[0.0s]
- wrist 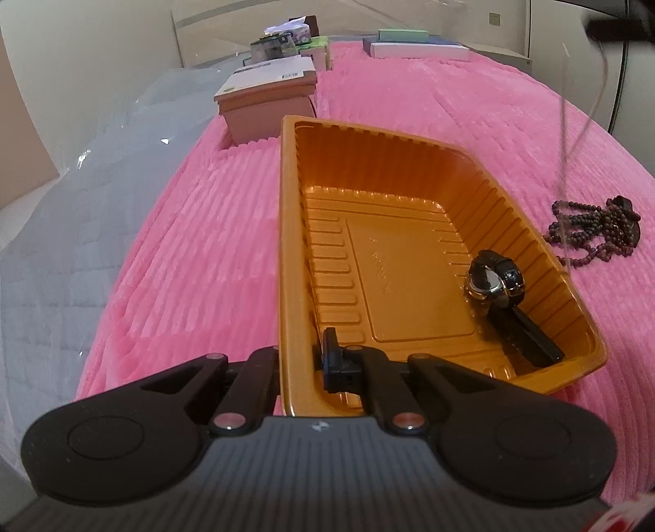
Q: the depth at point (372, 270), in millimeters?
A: 233
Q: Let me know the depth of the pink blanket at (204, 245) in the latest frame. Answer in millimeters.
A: 319
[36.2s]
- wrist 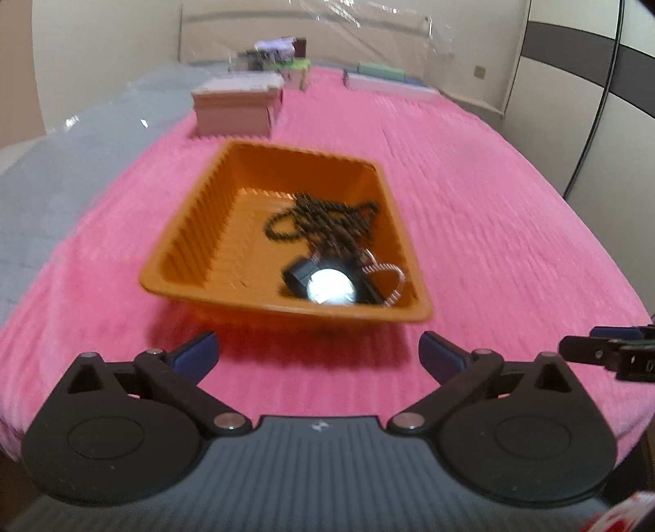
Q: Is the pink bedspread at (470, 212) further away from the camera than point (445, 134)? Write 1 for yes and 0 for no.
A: 0
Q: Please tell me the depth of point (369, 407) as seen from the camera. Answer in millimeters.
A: 215
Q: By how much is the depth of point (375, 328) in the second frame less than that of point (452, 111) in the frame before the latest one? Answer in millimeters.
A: 224
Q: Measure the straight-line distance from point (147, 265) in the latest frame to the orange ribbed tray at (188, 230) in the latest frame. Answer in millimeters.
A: 61
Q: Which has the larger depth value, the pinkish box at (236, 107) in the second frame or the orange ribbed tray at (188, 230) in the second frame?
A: pinkish box
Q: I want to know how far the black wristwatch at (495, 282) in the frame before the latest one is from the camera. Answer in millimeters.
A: 196
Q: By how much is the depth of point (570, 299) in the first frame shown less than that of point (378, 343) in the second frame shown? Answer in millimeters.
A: 106
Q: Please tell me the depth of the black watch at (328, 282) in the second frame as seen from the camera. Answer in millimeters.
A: 249
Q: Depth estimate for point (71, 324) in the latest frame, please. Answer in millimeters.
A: 217
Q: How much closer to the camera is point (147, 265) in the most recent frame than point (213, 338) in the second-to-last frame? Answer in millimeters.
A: 37
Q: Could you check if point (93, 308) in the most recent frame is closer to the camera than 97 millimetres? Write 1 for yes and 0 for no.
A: 0
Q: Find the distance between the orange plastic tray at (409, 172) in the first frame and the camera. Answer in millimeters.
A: 281
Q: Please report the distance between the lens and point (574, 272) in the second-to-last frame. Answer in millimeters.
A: 231
